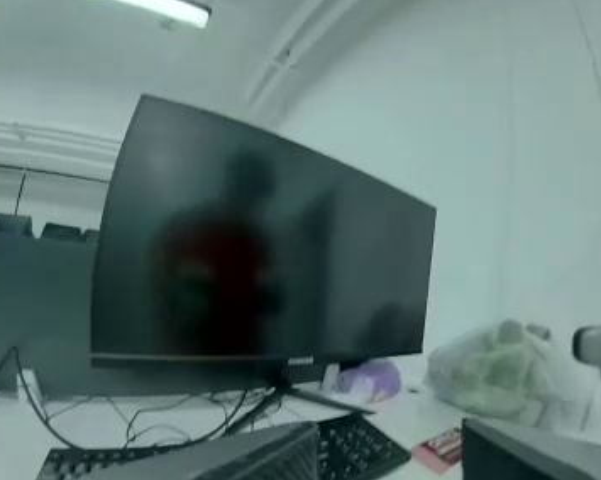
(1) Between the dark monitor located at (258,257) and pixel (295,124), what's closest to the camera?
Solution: the dark monitor located at (258,257)
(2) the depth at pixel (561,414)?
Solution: 22 centimetres
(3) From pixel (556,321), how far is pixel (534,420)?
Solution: 27 centimetres
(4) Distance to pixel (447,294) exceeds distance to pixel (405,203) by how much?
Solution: 16 centimetres
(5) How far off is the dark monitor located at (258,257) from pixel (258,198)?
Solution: 9 centimetres
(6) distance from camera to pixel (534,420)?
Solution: 26 centimetres
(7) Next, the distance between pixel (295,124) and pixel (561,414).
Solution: 275 centimetres
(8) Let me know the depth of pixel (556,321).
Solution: 38 centimetres
